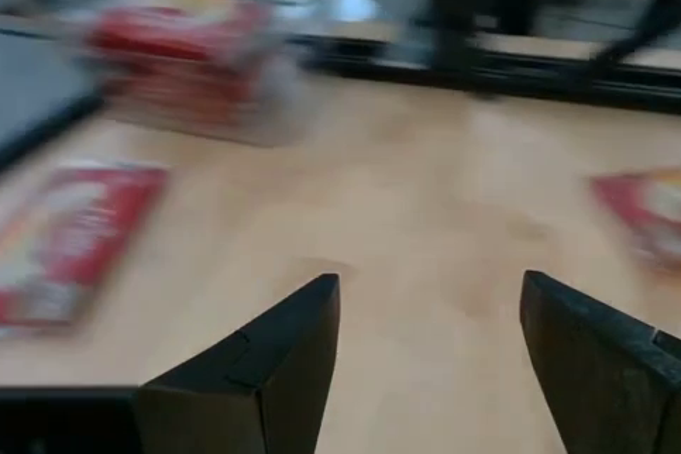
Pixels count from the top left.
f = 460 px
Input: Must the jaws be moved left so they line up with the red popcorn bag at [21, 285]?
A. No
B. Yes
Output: B.
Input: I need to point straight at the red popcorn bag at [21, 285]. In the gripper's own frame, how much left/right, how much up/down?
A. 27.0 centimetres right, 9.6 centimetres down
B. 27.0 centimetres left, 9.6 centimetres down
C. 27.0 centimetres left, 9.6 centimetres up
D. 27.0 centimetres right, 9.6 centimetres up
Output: B.
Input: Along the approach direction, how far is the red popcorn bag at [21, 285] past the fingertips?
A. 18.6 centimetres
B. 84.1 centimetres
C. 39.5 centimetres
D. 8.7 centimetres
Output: A.
